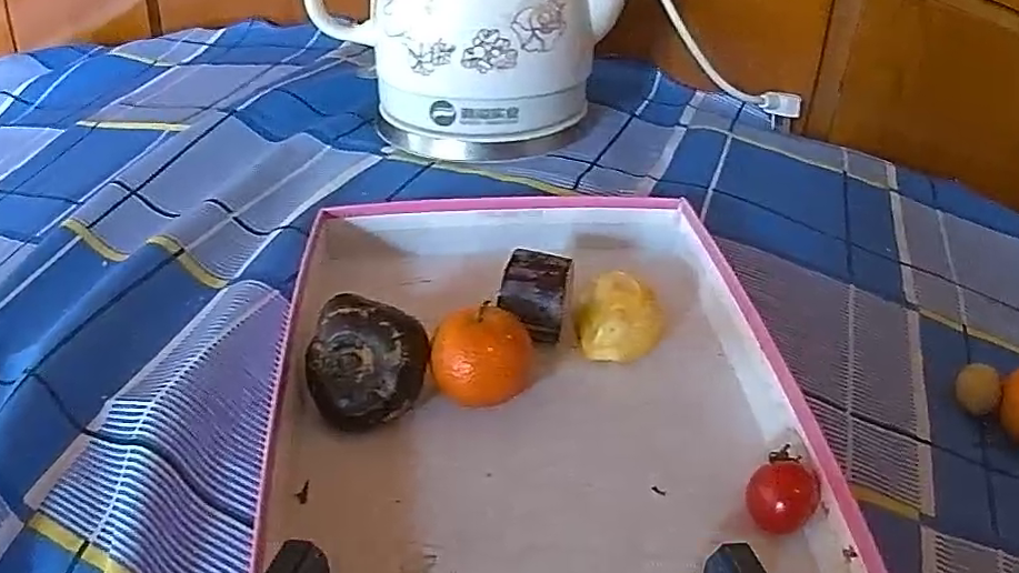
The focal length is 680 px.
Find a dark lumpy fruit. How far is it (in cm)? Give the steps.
Location: (367, 354)
Opposite edges: (344, 430), (385, 303)
Apparent size = sqrt((385 - 344)^2 + (430 - 303)^2) = 133 px
Real size: about 5.0 cm
Depth = focal length * real size / apparent size = 680 * 5.0 / 133 = 25.6 cm
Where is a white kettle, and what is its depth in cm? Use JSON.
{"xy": [491, 13], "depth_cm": 37.0}
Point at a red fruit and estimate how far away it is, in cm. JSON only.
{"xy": [781, 490], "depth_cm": 21.9}
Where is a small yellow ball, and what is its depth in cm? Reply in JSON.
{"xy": [978, 384], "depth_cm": 27.7}
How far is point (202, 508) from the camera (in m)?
0.23
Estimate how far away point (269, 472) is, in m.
0.21
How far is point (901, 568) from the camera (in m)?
0.22
